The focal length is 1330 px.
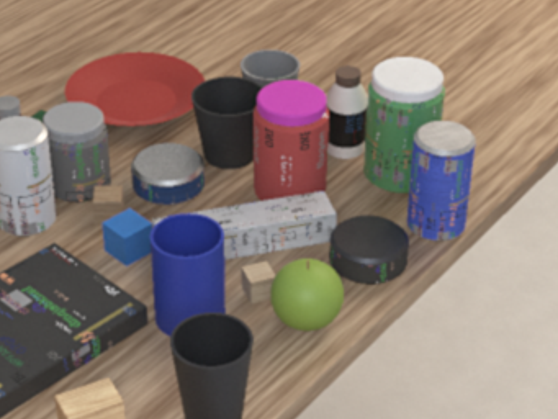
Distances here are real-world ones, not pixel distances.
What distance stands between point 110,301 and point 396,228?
321 millimetres

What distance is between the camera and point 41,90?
1.734 metres

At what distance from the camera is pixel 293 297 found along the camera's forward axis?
4.342 ft

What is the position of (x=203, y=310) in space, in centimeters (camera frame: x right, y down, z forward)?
(-7.5, 10.1, 133.3)

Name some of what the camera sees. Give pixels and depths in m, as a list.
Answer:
- bottle (347, 113): 1.578 m
- cup (226, 131): 1.551 m
- block (90, 409): 1.227 m
- mug (187, 275): 1.301 m

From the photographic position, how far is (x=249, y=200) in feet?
5.070

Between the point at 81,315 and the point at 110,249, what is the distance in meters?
0.130

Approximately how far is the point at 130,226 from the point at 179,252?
9.3 centimetres

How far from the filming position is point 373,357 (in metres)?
2.582

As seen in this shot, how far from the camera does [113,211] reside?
58.84 inches

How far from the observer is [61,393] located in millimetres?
1288

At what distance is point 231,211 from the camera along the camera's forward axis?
4.794 ft

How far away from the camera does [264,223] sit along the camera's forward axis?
1445 millimetres

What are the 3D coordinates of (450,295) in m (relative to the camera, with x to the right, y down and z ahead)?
(0.351, 0.176, 2.734)
